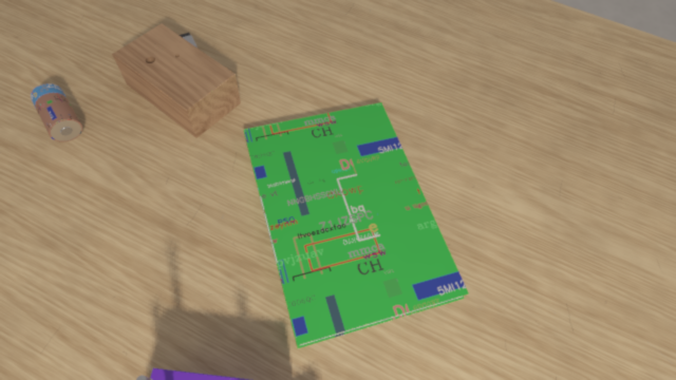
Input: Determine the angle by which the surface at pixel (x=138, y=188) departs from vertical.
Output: About 90°.
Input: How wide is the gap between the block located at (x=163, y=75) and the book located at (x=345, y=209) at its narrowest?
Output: About 4 cm.
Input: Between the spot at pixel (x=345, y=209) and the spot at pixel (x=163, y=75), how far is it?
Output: About 25 cm.
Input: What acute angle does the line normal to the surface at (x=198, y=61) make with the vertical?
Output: About 0°.
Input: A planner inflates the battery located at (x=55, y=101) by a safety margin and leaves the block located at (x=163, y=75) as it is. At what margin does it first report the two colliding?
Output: About 7 cm.
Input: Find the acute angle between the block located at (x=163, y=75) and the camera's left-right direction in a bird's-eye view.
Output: About 39°.
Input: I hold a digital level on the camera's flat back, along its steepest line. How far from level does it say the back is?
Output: About 31°.
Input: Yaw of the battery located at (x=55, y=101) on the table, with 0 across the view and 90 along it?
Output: About 54°.
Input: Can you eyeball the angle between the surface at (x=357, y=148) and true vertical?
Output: About 90°.
